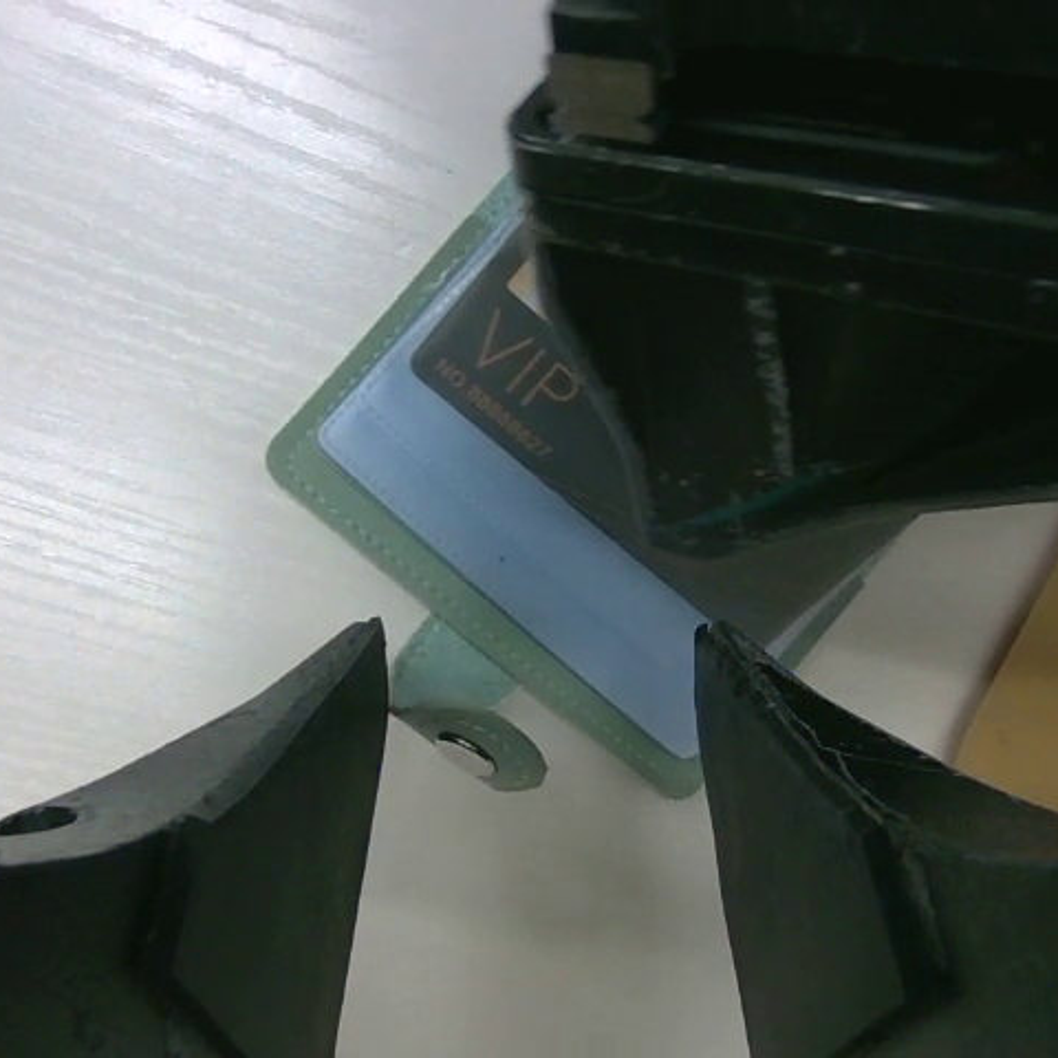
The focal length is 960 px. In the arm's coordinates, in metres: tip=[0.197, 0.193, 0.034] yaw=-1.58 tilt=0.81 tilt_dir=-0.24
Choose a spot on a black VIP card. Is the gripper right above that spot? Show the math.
Black VIP card: pixel (492, 362)
Spot straight below the gripper: (509, 611)
Offset right in the picture ≈ -0.002 m
Offset up in the picture ≈ 0.045 m
Picture right, in the arm's axes = (cos(yaw), sin(yaw)) = (cos(-1.58), sin(-1.58)) = (-0.009, -1.000)
Picture up, in the arm's axes = (-sin(yaw), cos(yaw)) = (1.000, -0.009)
Move = offset right × picture right + offset up × picture up = -0.002 × (-0.009, -1.000) + 0.045 × (1.000, -0.009) = (0.045, 0.002) m
Target = tip + move = (0.197, 0.193) + (0.045, 0.002) = (0.242, 0.195) m
Length of the move = √(0.045² + 0.002²) = 0.045 m
Lined up (within 0.02 m)? 0.045 ≥ 0.02, so no
